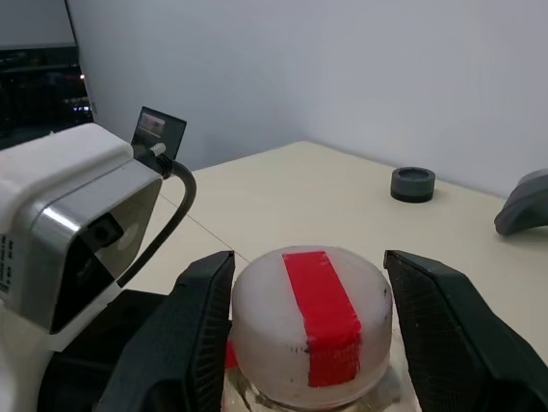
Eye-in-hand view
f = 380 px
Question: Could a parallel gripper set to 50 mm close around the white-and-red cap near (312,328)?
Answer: yes

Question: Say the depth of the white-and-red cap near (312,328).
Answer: The camera is 7.8 cm from the white-and-red cap near (312,328).

